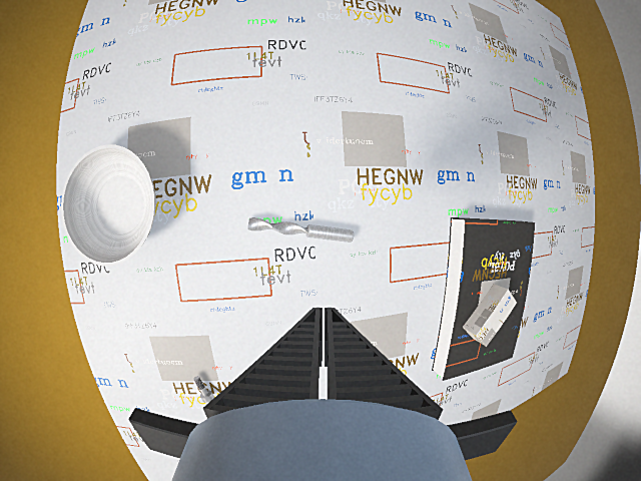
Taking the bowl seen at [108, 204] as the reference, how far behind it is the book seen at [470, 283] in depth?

It's 6.3 centimetres farther away.

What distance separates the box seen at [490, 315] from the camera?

The box seen at [490, 315] sits about 26.8 centimetres away.

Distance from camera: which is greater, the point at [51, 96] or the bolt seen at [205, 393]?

I'd go with the point at [51, 96].

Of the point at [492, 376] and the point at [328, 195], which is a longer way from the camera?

The point at [492, 376] is more distant.

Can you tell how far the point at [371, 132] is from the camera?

27.1 centimetres or so.

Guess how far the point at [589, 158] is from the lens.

About 36.4 centimetres.

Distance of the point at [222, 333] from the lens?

Approximately 26.6 centimetres.

